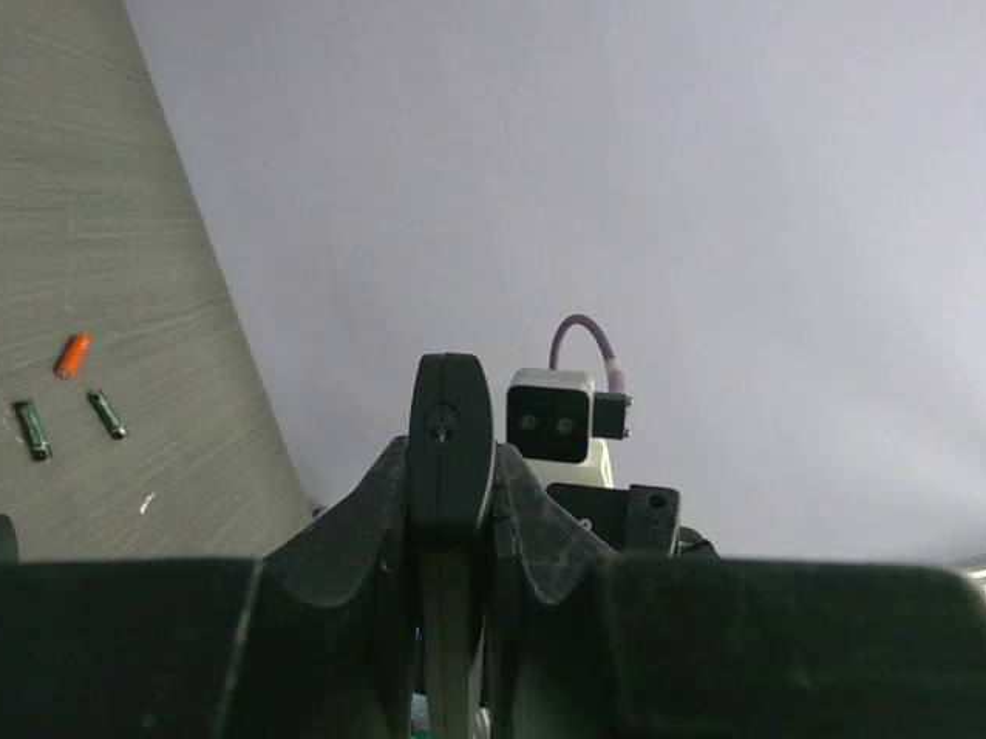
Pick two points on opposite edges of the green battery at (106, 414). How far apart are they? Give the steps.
Physical span ≈ 4.3 cm
Edges: (91, 391), (122, 438)
Span in pixels = sqrt((122 - 91)^2 + (438 - 391)^2) = 56 px
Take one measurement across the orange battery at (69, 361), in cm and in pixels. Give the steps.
Physical span ≈ 4.0 cm
Edges: (61, 378), (84, 332)
Span in pixels = sqrt((84 - 61)^2 + (378 - 332)^2) = 51 px
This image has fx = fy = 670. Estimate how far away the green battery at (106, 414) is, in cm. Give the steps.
Depth = focal length * physical span / span in pixels = 670 * 4.3 / 56 = 51.4 cm
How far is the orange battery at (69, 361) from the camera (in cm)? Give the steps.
Depth = focal length * physical span / span in pixels = 670 * 4.0 / 51 = 52.5 cm
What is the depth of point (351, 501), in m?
0.105
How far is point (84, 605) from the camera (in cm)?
3.3
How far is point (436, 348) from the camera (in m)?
0.823
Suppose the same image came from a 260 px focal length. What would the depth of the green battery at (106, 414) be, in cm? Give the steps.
Depth = focal length * physical span / span in pixels = 260 * 4.3 / 56 = 20.0 cm
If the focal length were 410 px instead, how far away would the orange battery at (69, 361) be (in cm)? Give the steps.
Depth = focal length * physical span / span in pixels = 410 * 4.0 / 51 = 32.2 cm
